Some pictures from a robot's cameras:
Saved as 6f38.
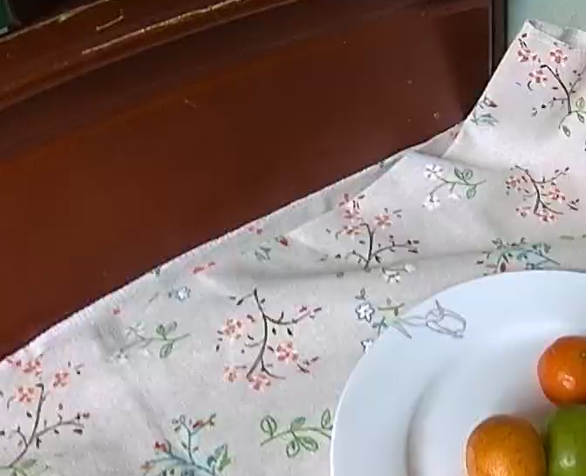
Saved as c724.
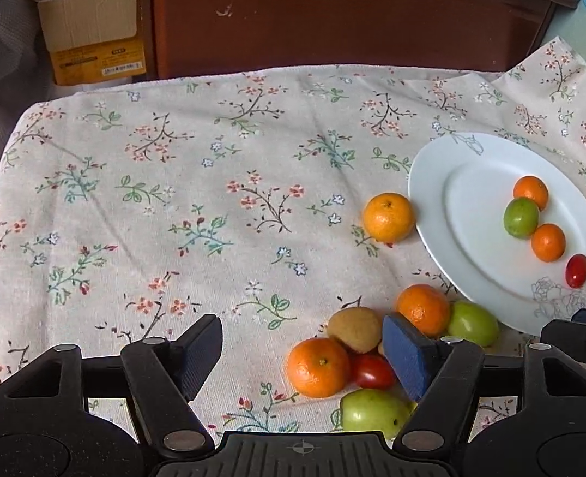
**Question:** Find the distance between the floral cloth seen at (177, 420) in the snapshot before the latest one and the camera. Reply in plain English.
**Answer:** Its depth is about 11.2 in.

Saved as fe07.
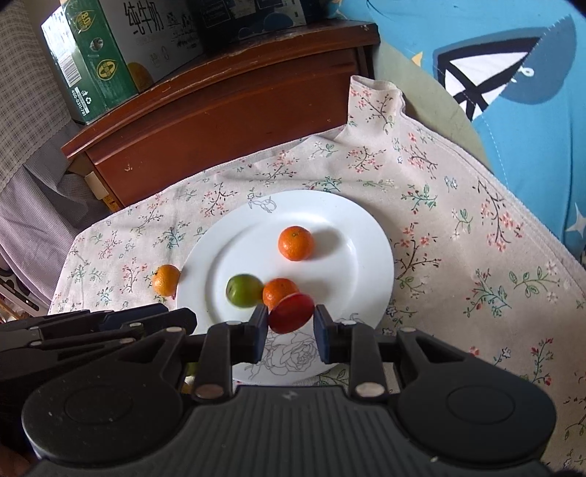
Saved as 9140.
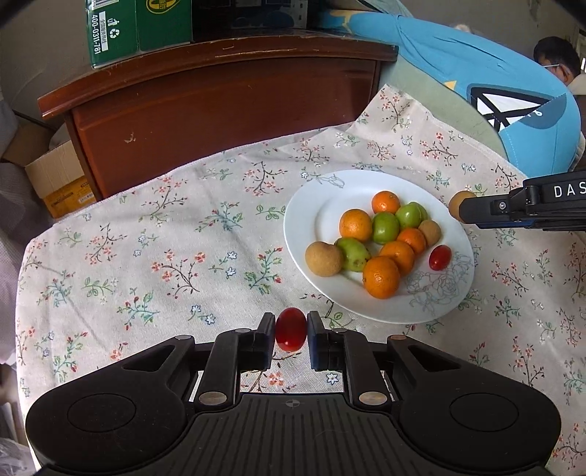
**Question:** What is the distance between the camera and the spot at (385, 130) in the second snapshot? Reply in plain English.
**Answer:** About 13.7 in from the camera.

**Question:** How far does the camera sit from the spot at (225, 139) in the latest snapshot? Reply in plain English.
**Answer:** Its depth is about 13.2 in.

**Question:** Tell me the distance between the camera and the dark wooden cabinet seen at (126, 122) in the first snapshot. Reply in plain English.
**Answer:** I'd say 11.9 in.

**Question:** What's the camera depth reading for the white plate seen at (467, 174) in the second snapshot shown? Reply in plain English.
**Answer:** I'd say 12.7 in.

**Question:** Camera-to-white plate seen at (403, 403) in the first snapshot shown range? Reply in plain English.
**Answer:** 10.5 in.

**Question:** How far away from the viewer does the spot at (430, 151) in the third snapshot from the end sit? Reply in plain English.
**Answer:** Estimated at 12.6 in.

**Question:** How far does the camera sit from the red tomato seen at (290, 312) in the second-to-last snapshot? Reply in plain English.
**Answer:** Roughly 5.5 in from the viewpoint.

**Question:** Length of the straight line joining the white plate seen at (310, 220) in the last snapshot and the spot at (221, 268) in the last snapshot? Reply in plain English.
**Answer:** About 3.9 in, straight-line.

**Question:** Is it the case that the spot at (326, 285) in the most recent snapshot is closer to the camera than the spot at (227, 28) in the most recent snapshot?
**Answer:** Yep.

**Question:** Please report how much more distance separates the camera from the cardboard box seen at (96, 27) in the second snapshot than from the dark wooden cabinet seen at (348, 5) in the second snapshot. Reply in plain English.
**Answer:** The cardboard box seen at (96, 27) in the second snapshot is farther by 2.5 in.

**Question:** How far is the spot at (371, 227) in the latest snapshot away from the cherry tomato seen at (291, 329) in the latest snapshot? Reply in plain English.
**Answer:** They're about 5.7 in apart.

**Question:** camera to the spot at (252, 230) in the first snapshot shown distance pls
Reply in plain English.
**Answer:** Its depth is about 14.7 in.

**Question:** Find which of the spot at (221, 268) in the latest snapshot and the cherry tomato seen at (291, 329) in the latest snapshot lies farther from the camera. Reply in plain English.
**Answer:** It would be the spot at (221, 268) in the latest snapshot.

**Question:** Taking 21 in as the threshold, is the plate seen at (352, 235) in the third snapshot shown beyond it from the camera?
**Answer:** Nope.

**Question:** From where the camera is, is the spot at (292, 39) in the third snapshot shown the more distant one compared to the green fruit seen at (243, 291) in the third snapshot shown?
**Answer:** Yep.

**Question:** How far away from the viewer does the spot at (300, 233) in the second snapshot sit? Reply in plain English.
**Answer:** Estimated at 10.6 in.

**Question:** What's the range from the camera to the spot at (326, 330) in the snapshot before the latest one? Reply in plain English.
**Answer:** It's roughly 4.0 in from the lens.

